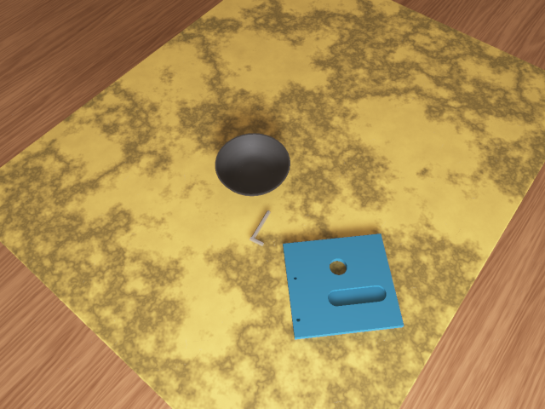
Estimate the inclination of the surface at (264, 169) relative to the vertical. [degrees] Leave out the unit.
89

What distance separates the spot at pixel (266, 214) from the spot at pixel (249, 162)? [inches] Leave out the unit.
5.0

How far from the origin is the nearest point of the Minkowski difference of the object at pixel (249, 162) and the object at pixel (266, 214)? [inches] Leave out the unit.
1.2

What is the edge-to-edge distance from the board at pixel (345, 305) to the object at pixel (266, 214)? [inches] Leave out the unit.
1.4

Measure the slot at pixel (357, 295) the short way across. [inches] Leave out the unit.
1.1

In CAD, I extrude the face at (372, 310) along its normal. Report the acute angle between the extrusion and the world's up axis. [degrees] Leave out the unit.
0

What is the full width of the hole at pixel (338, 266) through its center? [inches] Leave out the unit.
1.2

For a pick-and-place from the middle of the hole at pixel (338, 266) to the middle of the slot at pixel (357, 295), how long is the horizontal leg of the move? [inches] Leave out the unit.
2.3

